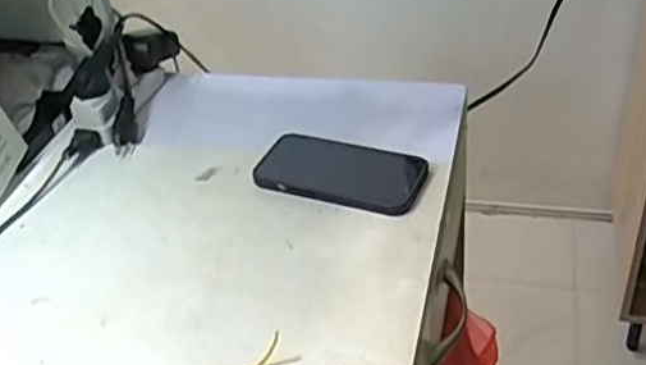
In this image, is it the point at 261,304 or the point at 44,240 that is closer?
the point at 261,304

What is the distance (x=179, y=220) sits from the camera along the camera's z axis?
658 mm

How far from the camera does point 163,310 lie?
57.6cm

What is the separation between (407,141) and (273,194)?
0.185m

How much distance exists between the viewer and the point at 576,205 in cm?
168.4

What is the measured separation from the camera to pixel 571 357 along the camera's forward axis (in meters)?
1.444

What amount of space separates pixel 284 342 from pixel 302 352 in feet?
0.054

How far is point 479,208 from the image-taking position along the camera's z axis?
1756 millimetres

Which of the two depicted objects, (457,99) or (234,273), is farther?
(457,99)

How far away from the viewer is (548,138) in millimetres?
1585

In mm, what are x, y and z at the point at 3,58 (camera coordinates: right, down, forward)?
(-381, -148, 890)

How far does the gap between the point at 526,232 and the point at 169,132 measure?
1.073 metres

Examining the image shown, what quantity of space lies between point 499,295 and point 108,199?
99.4 centimetres

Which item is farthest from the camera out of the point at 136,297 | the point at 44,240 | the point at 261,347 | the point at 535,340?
the point at 535,340

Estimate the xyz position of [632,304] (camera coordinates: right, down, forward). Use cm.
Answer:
(54.6, 21.4, 129.5)

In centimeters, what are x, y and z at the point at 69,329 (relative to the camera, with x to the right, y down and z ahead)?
(-19.2, 11.2, 56.8)

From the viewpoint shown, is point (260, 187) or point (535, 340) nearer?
point (260, 187)

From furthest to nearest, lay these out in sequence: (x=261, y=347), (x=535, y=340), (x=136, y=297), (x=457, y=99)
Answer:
(x=535, y=340) > (x=457, y=99) > (x=136, y=297) > (x=261, y=347)

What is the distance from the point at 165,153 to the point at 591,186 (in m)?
1.160

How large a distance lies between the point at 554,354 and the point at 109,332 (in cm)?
110.6

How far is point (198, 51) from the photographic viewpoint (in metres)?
2.152

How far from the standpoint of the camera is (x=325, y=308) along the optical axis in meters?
0.558

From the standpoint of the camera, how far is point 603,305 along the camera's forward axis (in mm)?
1528
